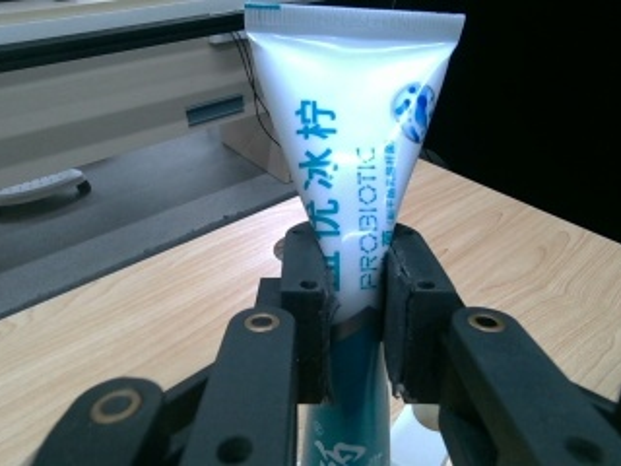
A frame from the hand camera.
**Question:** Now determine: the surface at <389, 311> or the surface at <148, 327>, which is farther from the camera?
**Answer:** The surface at <148, 327>

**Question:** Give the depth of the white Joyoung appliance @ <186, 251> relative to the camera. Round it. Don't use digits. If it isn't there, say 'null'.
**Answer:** null

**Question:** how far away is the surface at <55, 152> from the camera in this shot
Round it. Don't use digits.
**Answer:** One hundred twenty-three centimetres

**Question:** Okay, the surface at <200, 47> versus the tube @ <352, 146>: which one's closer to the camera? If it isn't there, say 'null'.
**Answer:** The tube @ <352, 146>

